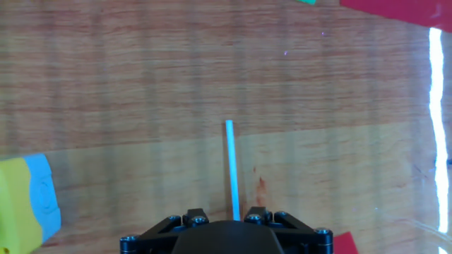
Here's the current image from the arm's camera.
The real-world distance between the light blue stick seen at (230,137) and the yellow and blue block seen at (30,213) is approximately 6.5 inches.
